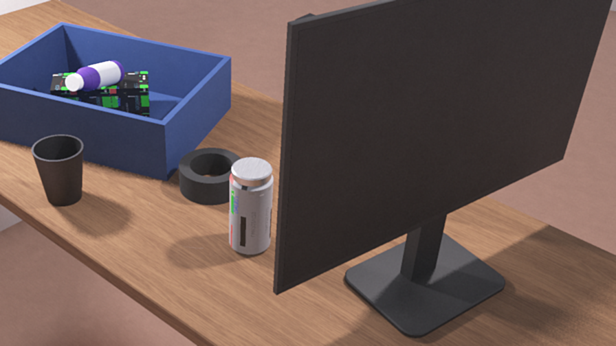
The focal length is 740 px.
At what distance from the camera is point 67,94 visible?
1480 mm

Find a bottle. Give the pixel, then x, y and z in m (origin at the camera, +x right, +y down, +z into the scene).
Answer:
(95, 76), at (-0.400, -0.182, 1.403)

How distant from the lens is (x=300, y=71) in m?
0.779

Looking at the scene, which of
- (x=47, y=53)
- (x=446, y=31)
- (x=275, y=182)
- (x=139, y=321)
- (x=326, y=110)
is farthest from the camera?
(x=139, y=321)

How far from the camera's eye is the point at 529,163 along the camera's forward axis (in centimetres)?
119.5

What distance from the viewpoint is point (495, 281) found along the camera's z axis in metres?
1.182

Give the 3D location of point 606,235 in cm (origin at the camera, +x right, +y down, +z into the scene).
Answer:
(95.4, 19.9, 238.3)

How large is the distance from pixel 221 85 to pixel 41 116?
1.164 feet

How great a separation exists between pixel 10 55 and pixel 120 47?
0.739ft

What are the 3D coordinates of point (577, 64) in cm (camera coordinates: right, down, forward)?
(41.1, -16.6, 113.5)

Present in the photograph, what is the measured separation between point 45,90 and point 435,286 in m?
0.951

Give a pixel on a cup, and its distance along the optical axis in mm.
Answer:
[60, 172], 1232 mm

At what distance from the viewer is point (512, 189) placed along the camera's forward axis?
2.563 meters

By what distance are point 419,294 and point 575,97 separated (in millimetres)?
400

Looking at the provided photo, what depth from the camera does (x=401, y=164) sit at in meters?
0.977

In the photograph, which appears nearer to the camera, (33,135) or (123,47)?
(33,135)

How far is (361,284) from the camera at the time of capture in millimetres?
1155

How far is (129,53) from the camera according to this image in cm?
159.5

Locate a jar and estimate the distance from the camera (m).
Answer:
(250, 205), 1.146 m

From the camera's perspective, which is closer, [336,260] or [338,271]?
[336,260]
